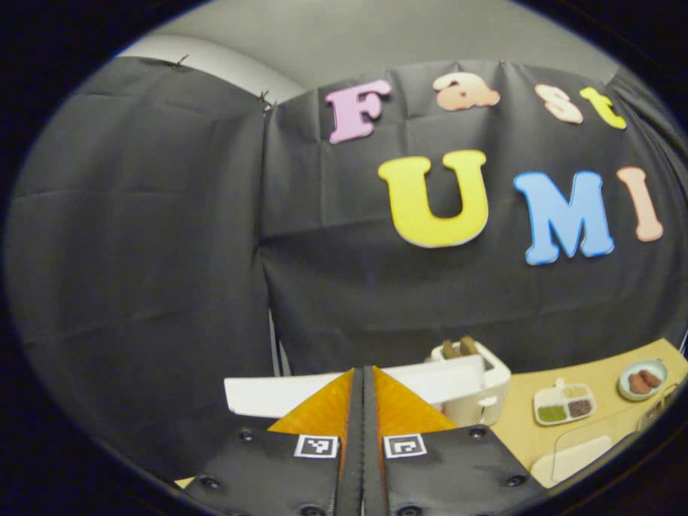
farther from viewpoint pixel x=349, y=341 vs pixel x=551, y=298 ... Pixel x=349, y=341.
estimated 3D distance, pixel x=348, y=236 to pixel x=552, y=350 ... 0.883 m.
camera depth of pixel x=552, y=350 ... 0.533 m.
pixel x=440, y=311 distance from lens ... 0.703 m.
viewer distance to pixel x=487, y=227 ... 0.640 m.
